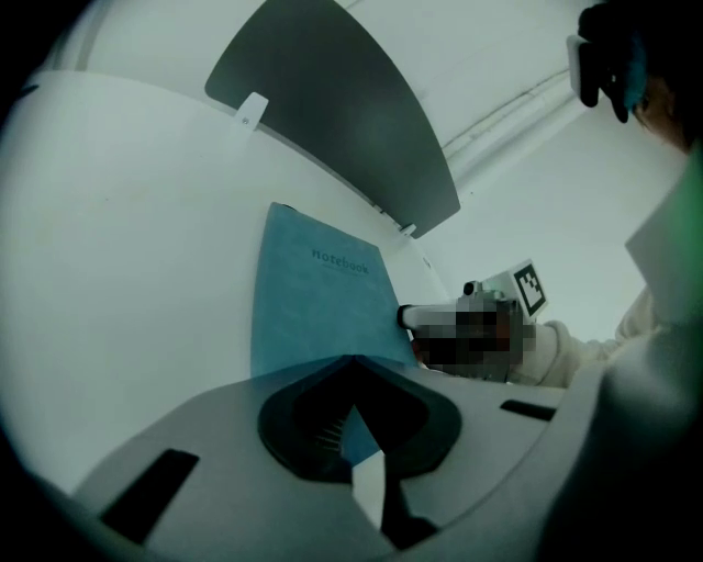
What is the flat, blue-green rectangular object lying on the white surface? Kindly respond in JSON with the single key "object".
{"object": "notebook"}
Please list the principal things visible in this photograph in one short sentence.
The photograph shows a book-like item on a white surface, a dark grey panel with pale clips, a gripper in the foreground, and a person holding a device with a black-and-white square marker.
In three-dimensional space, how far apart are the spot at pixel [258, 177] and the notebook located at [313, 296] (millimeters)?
171 mm
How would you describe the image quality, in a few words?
Slightly soft, with a cool greenish tint.
